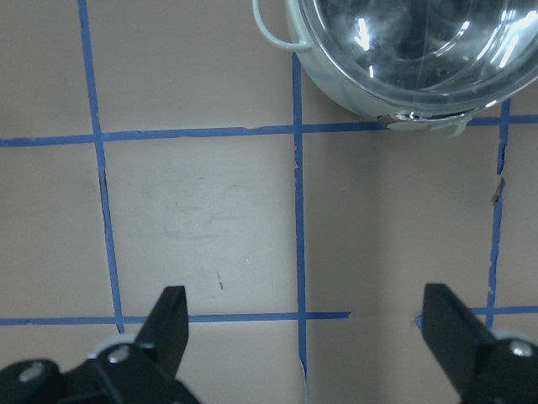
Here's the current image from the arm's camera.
Is the lid to the gripper's left or to its right?

Right

Tell me whether the lid is above or below the gripper axis in the wrist view, and how far.

Up 133 mm

Along the approach direction, how far must the gripper still advance to reach the lid?

270 mm

